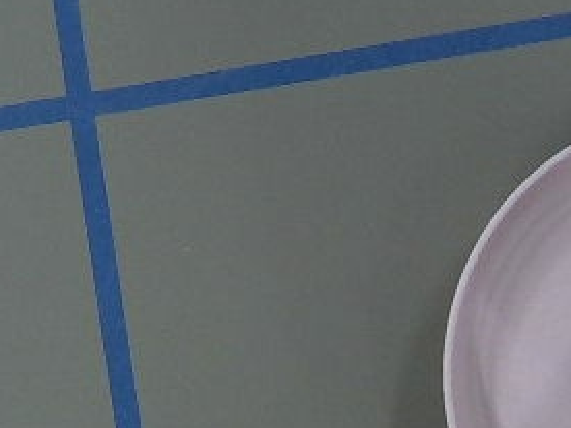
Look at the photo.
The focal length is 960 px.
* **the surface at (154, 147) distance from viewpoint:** 39 centimetres
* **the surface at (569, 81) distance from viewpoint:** 39 centimetres
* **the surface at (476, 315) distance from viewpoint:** 36 centimetres
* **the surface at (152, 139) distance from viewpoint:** 39 centimetres
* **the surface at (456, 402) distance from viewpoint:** 35 centimetres
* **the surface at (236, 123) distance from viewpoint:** 39 centimetres
